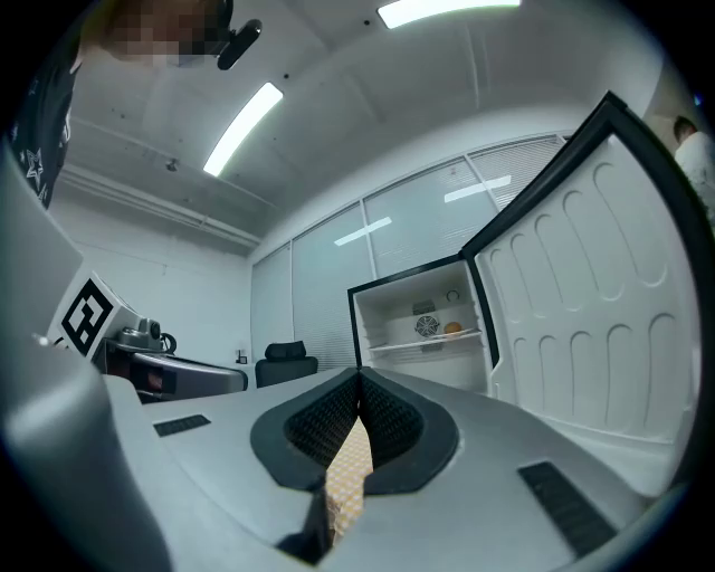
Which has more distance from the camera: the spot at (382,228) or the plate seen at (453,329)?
The spot at (382,228) is further.
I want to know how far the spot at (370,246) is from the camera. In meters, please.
Depth: 1.45 m.
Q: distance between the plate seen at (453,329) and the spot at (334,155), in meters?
2.51 m or so.
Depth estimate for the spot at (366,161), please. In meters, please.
I'd say 1.66 m.
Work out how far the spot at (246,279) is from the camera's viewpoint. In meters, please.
I'd say 2.57 m.
